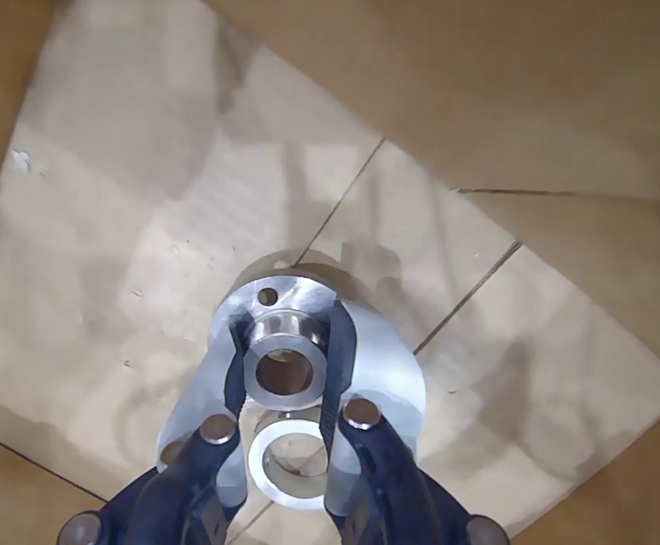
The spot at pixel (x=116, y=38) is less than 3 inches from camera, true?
nope
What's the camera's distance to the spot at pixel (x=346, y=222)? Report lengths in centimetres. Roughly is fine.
~15 centimetres
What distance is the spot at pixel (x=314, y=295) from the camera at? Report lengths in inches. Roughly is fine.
~5 inches
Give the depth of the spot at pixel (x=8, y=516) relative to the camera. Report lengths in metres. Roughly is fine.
~0.15 metres
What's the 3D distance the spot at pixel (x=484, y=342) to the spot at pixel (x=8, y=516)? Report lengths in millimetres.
~228 millimetres
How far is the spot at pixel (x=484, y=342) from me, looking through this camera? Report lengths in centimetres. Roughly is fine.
~17 centimetres
